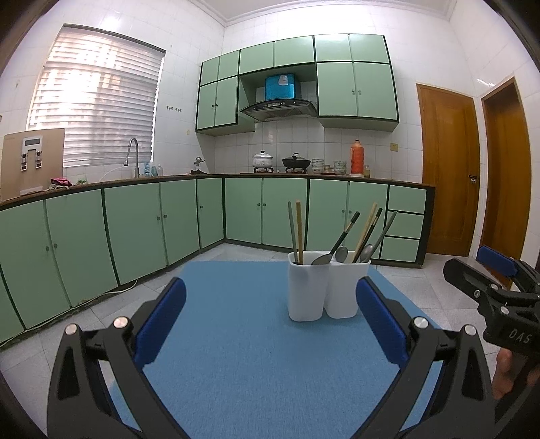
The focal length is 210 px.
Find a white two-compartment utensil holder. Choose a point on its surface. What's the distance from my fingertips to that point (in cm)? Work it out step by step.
Where the fingertips would meet: pixel (270, 276), depth: about 13.1 cm
White two-compartment utensil holder: pixel (308, 281), depth: about 34.5 cm
Ahead = object depth - fingertip depth = 34.5 - 13.1 = 21.4 cm
Right of the fingertips: about 6.4 cm
Down from the fingertips: about 6.6 cm
Straight-line distance = sqrt(ahead^2 + right^2 + down^2) = sqrt(21.4^2 + 6.4^2 + 6.6^2) = 23.3 cm
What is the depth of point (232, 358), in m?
0.27
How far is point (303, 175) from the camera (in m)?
1.87
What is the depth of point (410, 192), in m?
1.51
